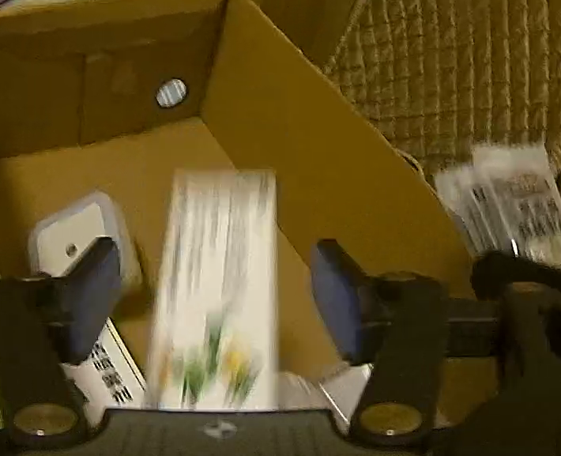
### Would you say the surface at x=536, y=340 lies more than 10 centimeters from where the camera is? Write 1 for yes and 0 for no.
0

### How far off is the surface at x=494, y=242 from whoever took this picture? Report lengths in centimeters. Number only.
19.7

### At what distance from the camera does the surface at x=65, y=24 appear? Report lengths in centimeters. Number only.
33.3

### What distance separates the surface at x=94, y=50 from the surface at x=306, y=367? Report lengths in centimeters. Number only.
24.9

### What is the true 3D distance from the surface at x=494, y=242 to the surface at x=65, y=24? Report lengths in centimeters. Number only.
28.0

